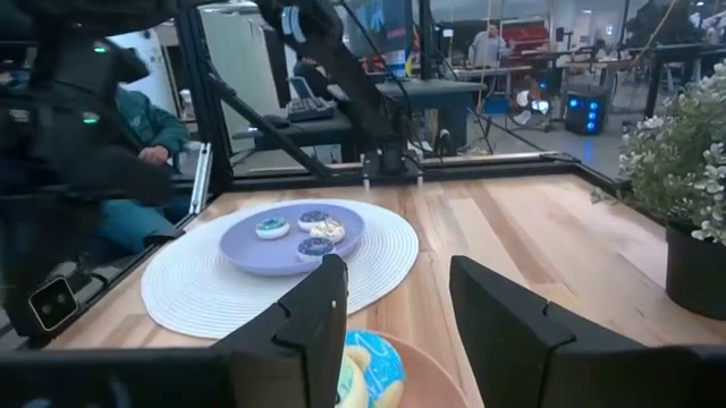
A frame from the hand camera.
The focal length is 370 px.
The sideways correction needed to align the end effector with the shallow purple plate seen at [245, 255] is 16.6 cm to the left.
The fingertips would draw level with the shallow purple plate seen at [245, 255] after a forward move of 33.3 cm.
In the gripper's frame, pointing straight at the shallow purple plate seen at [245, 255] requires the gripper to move down.
